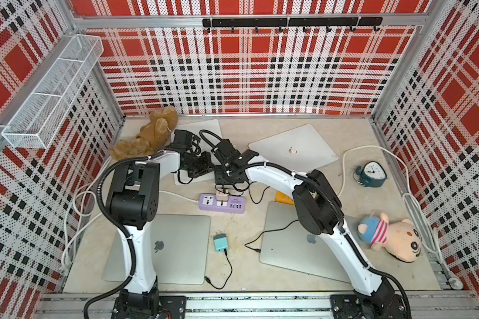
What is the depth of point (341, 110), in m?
1.262
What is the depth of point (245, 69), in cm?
110.6
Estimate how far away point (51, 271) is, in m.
0.822
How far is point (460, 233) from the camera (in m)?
0.824
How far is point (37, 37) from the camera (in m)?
0.772
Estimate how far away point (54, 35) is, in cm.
84.2
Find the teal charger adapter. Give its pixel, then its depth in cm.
(221, 243), 85.3 cm
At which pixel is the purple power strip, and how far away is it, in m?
(207, 201), 0.936 m
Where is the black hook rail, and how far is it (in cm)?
(271, 21), 89.7 cm
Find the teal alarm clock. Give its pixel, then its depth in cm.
(372, 173), 98.6 cm
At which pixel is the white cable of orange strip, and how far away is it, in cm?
(368, 146), 112.1 cm
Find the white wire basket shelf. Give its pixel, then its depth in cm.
(37, 120), 70.4 cm
